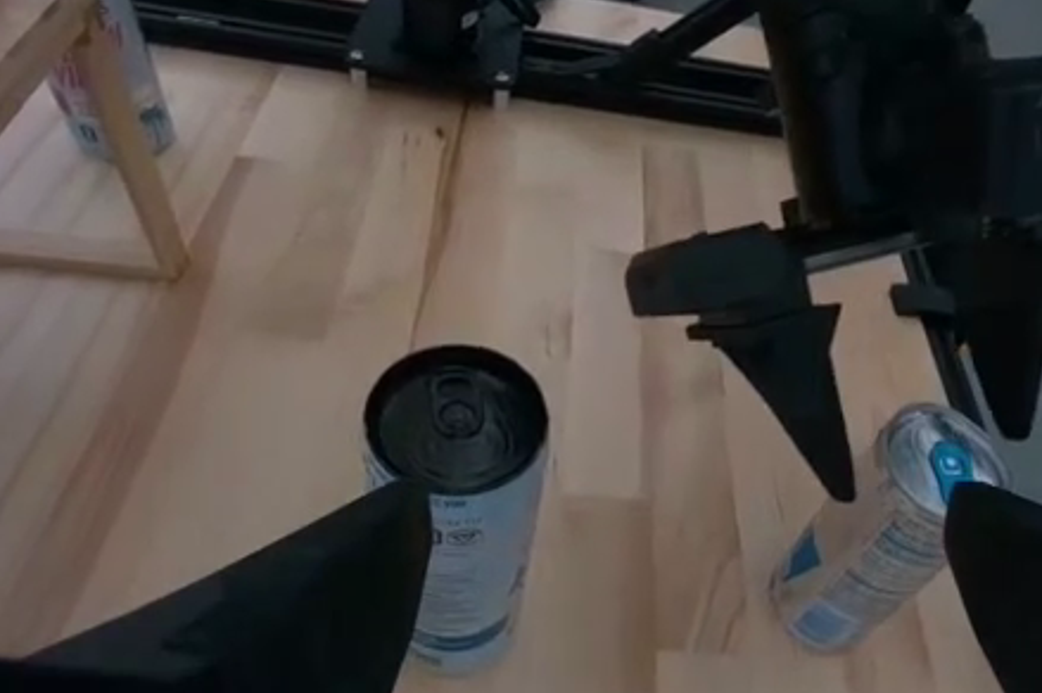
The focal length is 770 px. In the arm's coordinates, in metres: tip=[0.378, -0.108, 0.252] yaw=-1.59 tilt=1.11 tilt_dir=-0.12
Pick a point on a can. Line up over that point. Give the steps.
Can: at (454, 414)
Spot straight below the gripper: below the picture
Offset right in the picture: about -0.048 m
Offset up in the picture: about 0.091 m
Picture right, in the arm's axes = (cos(yaw), sin(yaw)) = (cos(-1.59), sin(-1.59)) = (-0.019, -1.000)
Picture up, in the arm's axes = (-sin(yaw), cos(yaw)) = (1.000, -0.019)
Move = offset right * picture right + offset up * picture up = -0.048 * (-0.019, -1.000) + 0.091 * (1.000, -0.019) = (0.092, 0.046) m
New position = tip + move = (0.378, -0.108) + (0.092, 0.046) = (0.470, -0.062) m
Distance to move = sqrt(0.092^2 + 0.046^2) = 0.103 m
Lined up before moving (within 0.02 m)? 0.103 >= 0.02, so no
